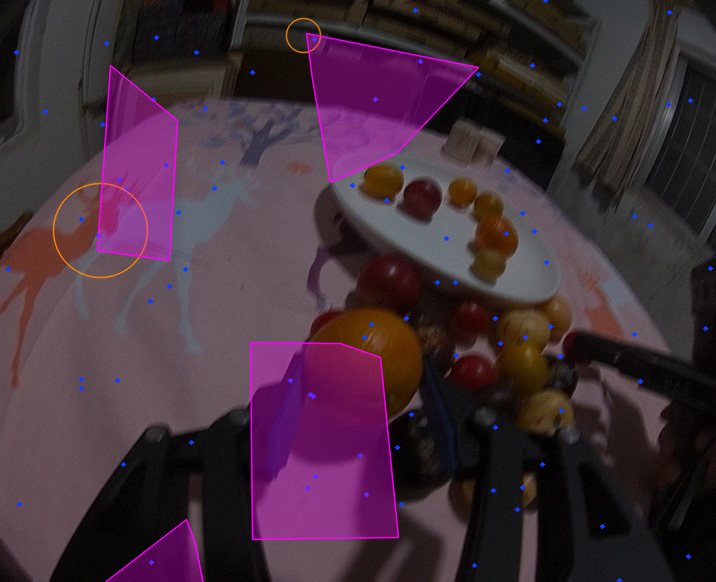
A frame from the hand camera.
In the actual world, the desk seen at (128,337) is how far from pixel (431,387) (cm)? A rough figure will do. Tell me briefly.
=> Around 16 centimetres, point to point.
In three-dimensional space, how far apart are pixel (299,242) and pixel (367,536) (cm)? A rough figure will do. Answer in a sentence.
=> I'd say 20 centimetres.
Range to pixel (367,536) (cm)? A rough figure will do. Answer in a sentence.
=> Pixel (367,536) sits about 9 centimetres away.
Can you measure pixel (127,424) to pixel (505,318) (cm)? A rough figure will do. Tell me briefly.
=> About 24 centimetres.
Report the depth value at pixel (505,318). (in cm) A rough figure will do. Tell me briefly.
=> About 19 centimetres from the camera.
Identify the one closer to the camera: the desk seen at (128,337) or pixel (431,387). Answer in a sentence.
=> Pretty sure it's pixel (431,387).
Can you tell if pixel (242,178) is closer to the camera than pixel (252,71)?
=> Yes
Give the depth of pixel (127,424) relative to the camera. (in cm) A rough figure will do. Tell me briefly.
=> Roughly 9 centimetres from the viewpoint.
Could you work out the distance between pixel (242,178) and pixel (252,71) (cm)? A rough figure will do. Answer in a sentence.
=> My estimate is 118 centimetres.
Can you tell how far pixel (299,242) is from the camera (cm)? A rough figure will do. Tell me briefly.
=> 22 centimetres, roughly.
